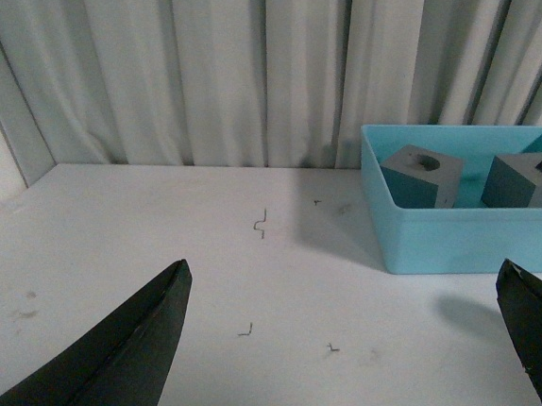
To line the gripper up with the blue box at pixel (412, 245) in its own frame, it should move 4.6 in to the right and 8.1 in down.
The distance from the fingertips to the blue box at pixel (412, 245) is 13.9 in.
